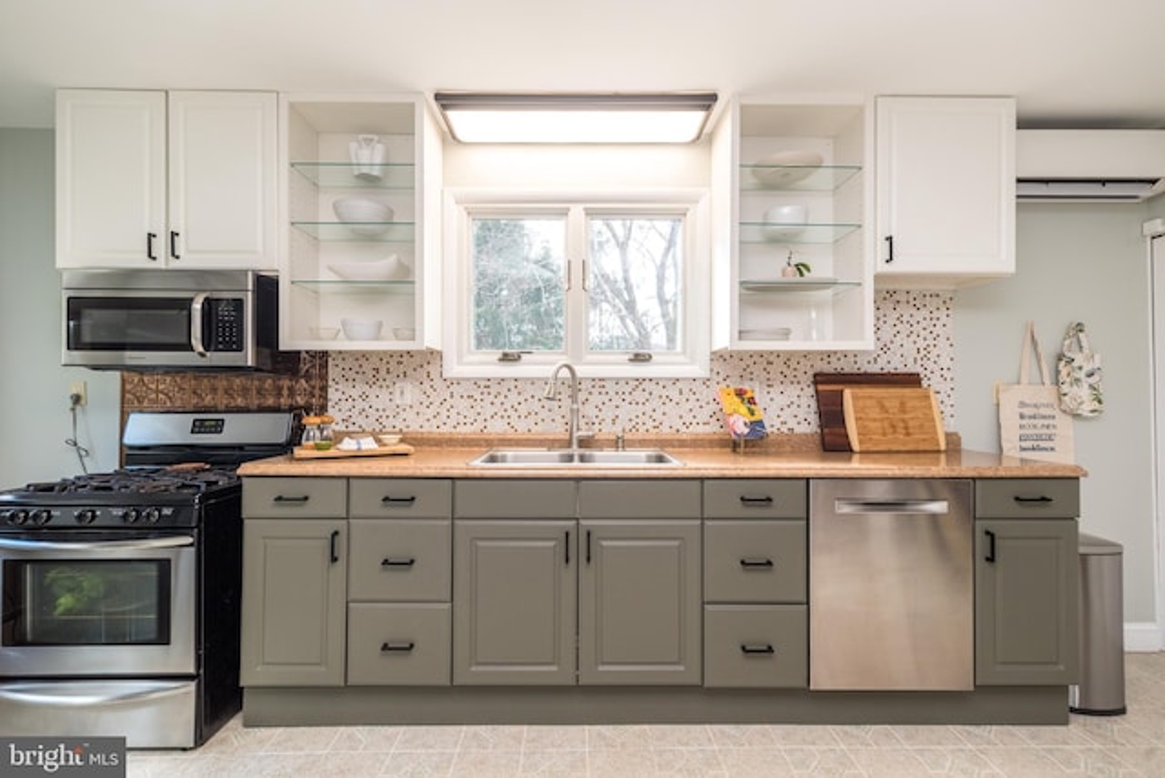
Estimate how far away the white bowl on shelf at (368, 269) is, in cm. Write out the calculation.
Opposite edges: (329, 271), (408, 264)
Real span ≈ 33.9 cm
Span in pixels = √((408 − 329)² + (271 − 264)²) = 79 px
Focal length ≈ 610 px
Distance = focal length × real span / span in pixels = 610 × 33.9 / 79 = 261.8 cm
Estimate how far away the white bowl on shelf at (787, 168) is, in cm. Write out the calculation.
Opposite edges: (751, 172), (823, 160)
Real span ≈ 31.8 cm
Span in pixels = √((823 − 751)² + (172 − 160)²) = 73 px
Distance = focal length × real span / span in pixels = 610 × 31.8 / 73 = 265.7 cm
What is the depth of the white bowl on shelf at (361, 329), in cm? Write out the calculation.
Opposite edges: (340, 326), (382, 326)
Real span ≈ 17.5 cm
Span in pixels = 382 − 340 = 42 px
Distance = focal length × real span / span in pixels = 610 × 17.5 / 42 = 254.2 cm
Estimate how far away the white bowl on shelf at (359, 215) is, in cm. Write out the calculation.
Opposite edges: (333, 210), (393, 219)
Real span ≈ 26.0 cm
Span in pixels = √((393 − 333)² + (219 − 210)²) = 61 px
Distance = focal length × real span / span in pixels = 610 × 26.0 / 61 = 260.0 cm
